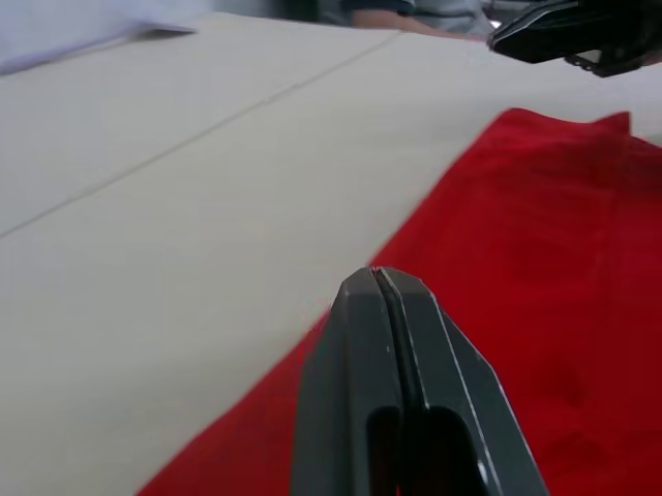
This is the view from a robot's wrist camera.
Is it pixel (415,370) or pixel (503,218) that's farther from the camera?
Pixel (503,218)
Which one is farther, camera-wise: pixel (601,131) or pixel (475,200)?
Pixel (601,131)
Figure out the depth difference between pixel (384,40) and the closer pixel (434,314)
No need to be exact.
618 millimeters
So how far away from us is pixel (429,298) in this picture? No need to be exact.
75 millimeters
